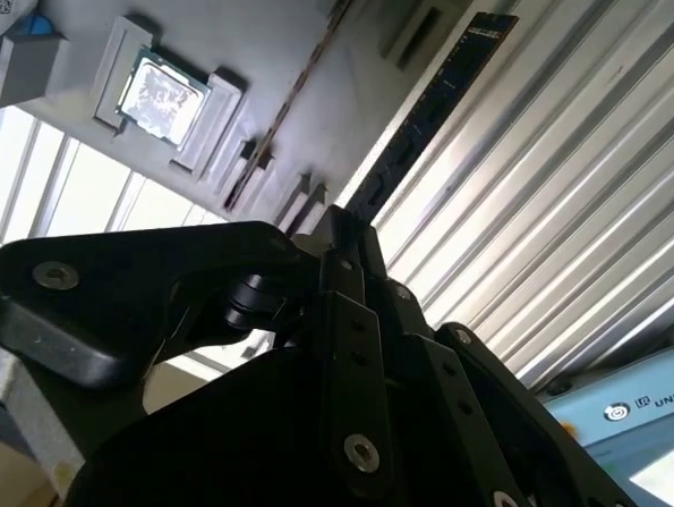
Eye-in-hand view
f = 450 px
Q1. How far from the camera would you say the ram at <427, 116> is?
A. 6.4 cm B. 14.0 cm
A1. B

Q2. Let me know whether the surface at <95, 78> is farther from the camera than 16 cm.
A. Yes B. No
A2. A

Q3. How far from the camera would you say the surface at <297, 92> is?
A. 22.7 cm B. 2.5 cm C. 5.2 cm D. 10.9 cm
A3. A

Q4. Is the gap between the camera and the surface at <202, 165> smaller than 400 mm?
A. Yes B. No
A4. A

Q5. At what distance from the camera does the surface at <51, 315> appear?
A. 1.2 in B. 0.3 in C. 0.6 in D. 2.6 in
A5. D

